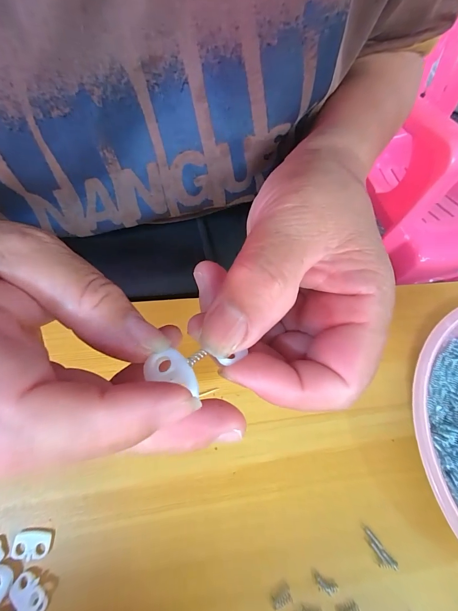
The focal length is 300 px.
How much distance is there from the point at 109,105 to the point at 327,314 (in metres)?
0.135

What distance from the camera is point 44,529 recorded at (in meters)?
0.162

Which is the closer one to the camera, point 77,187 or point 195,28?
point 195,28

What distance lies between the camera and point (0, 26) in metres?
0.109

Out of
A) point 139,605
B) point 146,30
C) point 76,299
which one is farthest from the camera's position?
point 139,605

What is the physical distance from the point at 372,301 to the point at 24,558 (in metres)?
0.213

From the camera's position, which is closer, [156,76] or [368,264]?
[368,264]

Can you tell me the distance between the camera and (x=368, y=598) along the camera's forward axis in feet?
0.551

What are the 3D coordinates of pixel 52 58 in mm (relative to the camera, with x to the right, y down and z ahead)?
(-71, -99, 119)

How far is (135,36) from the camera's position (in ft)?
0.415

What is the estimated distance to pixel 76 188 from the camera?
16.1 centimetres

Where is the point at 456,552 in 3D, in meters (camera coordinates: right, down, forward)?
(0.144, 0.156, 0.187)

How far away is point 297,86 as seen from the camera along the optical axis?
0.477 ft

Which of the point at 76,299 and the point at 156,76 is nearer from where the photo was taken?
the point at 76,299

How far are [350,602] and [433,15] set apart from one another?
363 mm

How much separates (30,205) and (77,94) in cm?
6.5

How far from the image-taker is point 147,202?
16.4 cm

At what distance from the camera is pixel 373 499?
0.187m

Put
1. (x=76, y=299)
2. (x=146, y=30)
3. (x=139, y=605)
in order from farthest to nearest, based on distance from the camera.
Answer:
(x=139, y=605) > (x=146, y=30) > (x=76, y=299)

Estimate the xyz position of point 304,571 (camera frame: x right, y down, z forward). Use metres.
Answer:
(0.043, 0.152, 0.169)

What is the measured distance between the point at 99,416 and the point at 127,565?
0.526ft

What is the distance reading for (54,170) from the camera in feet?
0.484
